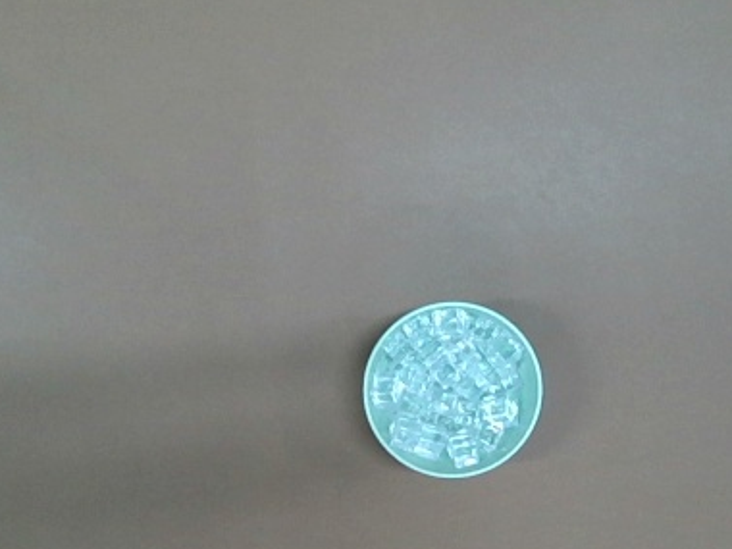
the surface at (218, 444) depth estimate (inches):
24.4
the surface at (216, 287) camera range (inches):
24.2
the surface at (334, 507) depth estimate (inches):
24.2
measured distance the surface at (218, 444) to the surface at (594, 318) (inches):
12.9
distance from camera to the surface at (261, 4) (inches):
23.8
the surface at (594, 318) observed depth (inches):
23.3
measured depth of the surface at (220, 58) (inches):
23.9
